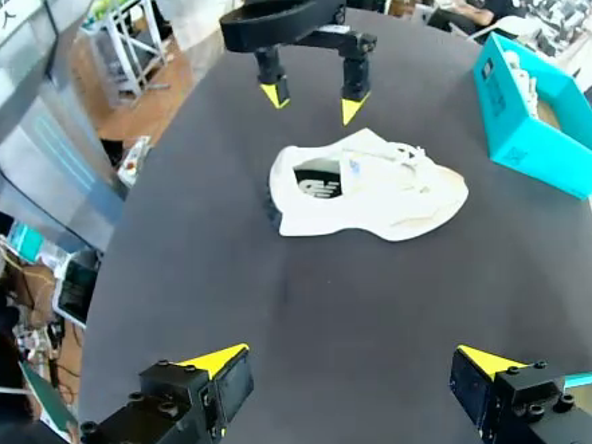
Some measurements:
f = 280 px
the teal box at (543, 106) depth from viewpoint ... 20.9 inches.
the shoe at (368, 193) camera range ... 12.3 inches.
distance from camera to the spot at (575, 283) ... 13.0 inches.
measured distance the spot at (258, 43) to the teal box at (543, 106) ... 32.8 inches.
d(the shoe at (368, 193), the spot at (473, 177)) ... 10.5 inches.
farther from camera (the spot at (363, 203) vs the spot at (175, 67)) ... The spot at (175, 67).
measured depth of the spot at (473, 177) ... 17.1 inches.
